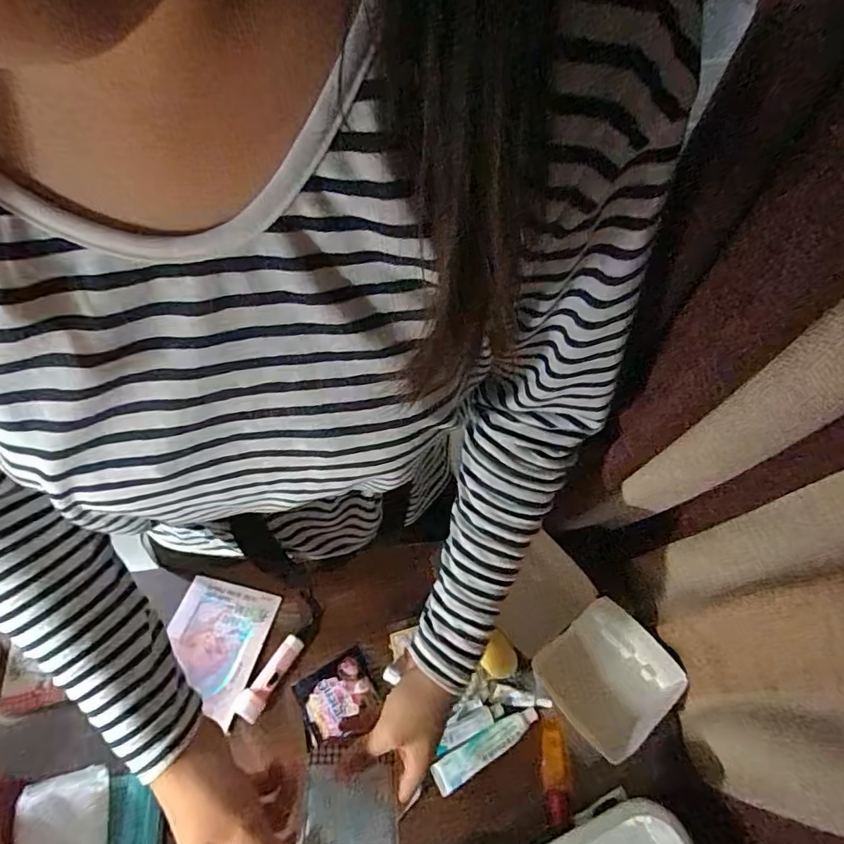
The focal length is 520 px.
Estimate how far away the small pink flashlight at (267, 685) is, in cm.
56.4
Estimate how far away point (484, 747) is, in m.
0.531
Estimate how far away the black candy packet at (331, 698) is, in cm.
56.0
